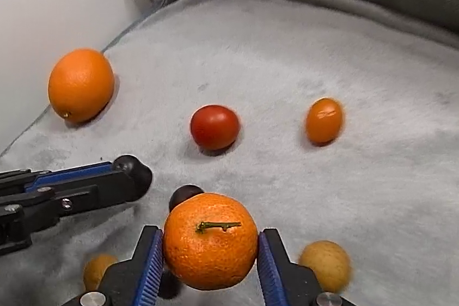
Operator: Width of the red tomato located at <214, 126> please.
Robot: 3.2 cm
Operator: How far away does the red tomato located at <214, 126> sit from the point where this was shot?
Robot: 21.4 cm
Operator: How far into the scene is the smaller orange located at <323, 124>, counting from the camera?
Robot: 19.1 cm
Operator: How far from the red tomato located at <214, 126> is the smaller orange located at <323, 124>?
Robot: 6.9 cm
